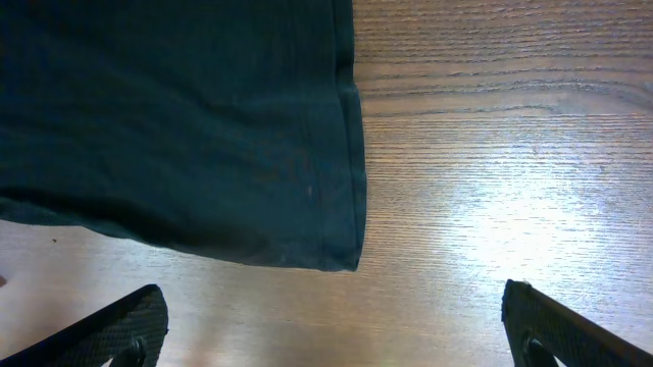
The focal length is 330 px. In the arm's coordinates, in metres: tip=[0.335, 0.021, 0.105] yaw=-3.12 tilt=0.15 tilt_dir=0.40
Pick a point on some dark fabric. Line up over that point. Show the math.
Dark fabric: at (182, 126)
Spot straight below the gripper: (351, 153)
Offset right in the image ≈ -0.105 m
Offset up in the image ≈ 0.010 m
Image right, in the arm's axes = (cos(yaw), sin(yaw)) = (cos(-3.12), sin(-3.12)) = (-1.000, -0.022)
Image up, in the arm's axes = (-sin(yaw), cos(yaw)) = (0.022, -1.000)
Move = offset right · image right + offset up · image up = -0.105 · (-1.000, -0.022) + 0.010 · (0.022, -1.000) = (0.105, -0.008) m
Target = tip + move = (0.335, 0.021) + (0.105, -0.008) = (0.440, 0.013) m
Distance to move = √(0.105² + (-0.008)²) = 0.105 m
Already lined up (within 0.02 m)? 0.105 ≥ 0.02, so no
